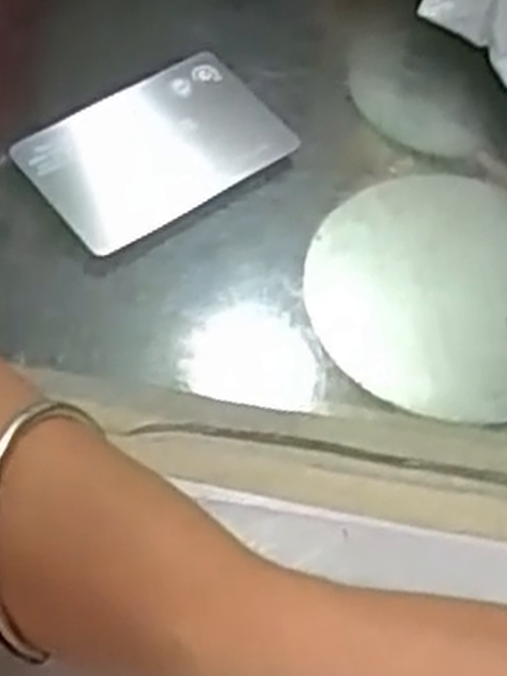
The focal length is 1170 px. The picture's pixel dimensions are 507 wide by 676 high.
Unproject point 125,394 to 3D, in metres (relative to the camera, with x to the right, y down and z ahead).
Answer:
(-0.037, 0.016, 0.332)

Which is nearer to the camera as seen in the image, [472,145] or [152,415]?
[152,415]

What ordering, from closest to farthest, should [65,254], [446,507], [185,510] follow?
[185,510] < [446,507] < [65,254]

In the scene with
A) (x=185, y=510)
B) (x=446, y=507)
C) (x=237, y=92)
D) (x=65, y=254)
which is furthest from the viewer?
(x=237, y=92)

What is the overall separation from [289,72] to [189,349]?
12.2cm

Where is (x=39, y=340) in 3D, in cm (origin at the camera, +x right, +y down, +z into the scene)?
(-6.4, 0.1, 34.5)

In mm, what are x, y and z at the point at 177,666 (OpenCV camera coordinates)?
(-16, 69, 246)

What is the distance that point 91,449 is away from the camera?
0.266 metres

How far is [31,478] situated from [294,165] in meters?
0.172

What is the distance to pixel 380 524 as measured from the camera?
1.059 ft

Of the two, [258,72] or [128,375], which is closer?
[128,375]

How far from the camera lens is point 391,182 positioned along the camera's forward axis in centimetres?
41.0

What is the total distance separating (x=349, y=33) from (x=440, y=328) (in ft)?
0.402

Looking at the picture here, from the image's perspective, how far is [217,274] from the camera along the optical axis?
0.362 meters

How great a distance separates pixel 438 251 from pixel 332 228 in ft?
0.119

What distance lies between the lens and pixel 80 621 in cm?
25.3

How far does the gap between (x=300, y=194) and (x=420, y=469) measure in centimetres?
10.7

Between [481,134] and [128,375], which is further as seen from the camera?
[481,134]

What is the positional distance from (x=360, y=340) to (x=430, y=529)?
0.069 meters

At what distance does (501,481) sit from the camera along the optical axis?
0.334 meters

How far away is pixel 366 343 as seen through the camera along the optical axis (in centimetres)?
36.8

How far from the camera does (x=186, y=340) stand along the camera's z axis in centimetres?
34.3

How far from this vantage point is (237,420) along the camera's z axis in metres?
0.330
